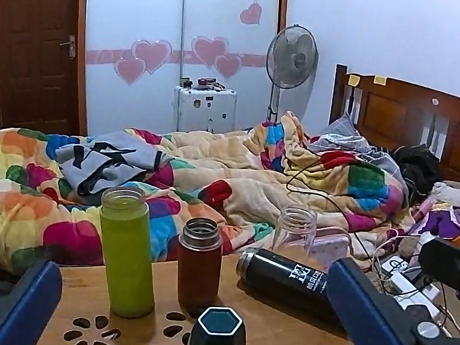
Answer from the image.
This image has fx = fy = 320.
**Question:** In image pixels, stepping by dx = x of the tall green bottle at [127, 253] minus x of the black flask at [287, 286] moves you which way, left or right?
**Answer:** left

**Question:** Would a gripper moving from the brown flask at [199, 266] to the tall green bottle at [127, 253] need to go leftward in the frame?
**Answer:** yes

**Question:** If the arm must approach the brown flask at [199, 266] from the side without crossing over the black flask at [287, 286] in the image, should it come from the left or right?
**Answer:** left

